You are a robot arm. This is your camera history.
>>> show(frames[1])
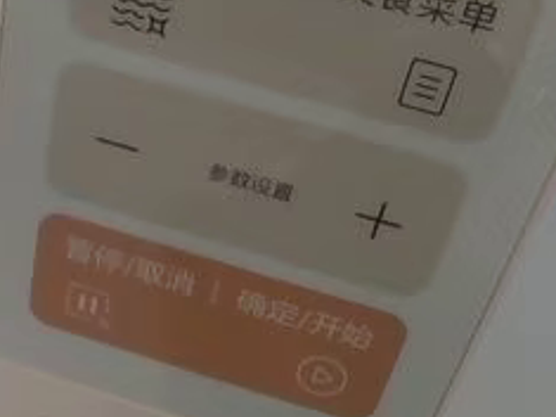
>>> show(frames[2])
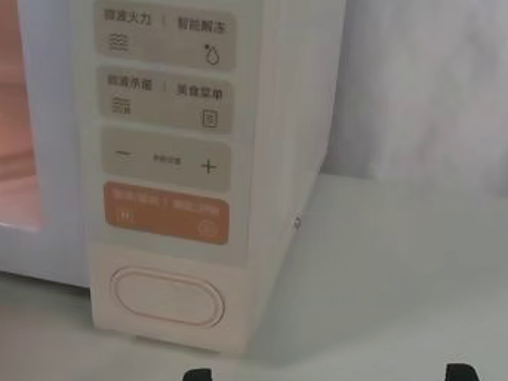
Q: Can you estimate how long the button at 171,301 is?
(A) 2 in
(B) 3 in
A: (A) 2 in
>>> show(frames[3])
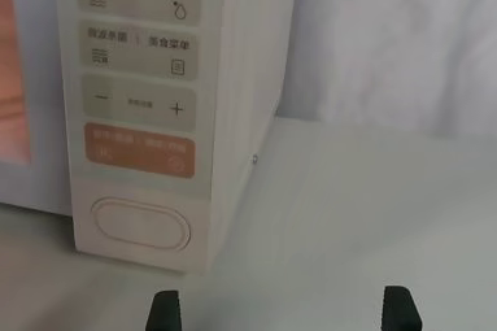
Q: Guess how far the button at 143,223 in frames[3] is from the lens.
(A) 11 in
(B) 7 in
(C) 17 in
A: (A) 11 in
